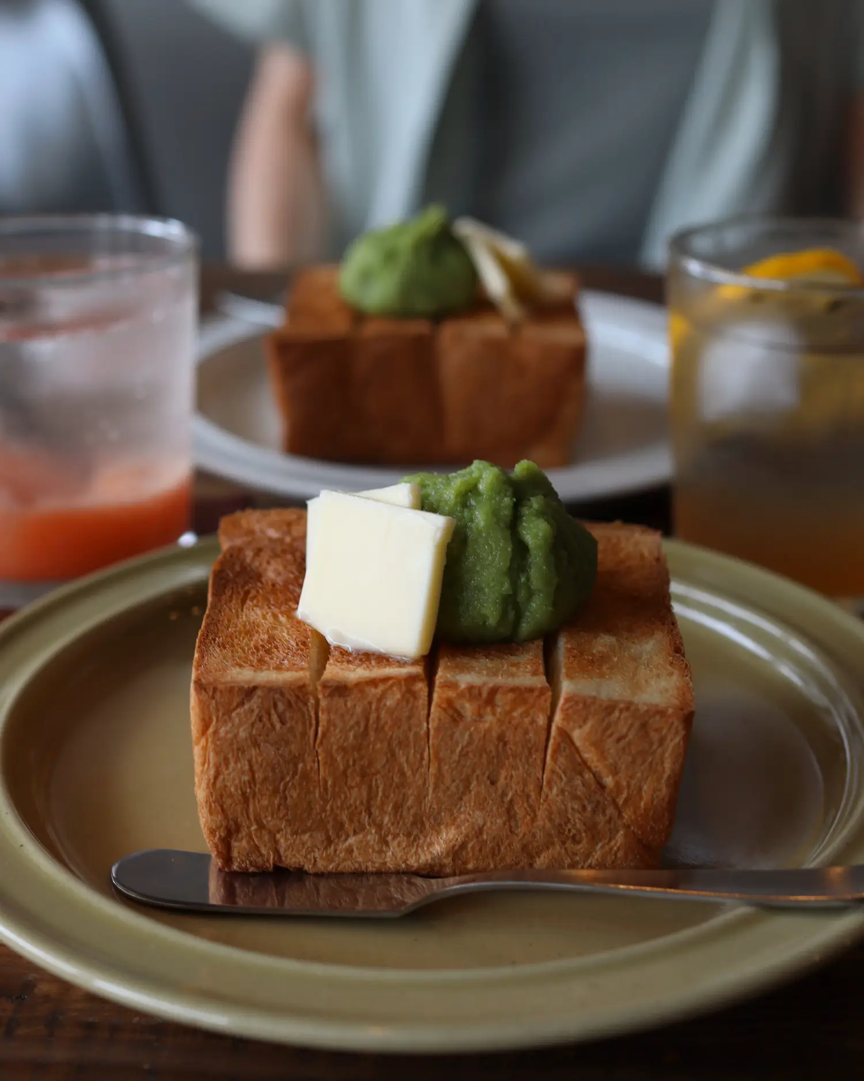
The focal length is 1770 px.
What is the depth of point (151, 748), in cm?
45.1
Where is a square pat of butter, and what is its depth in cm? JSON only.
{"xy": [372, 574], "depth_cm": 40.4}
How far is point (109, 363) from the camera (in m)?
0.561
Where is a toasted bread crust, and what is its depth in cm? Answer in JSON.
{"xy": [434, 726], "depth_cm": 40.0}
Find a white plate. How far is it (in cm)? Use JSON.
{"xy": [596, 454], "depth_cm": 68.2}
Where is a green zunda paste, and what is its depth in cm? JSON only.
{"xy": [507, 555], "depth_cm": 40.7}
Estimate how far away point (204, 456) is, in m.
0.630
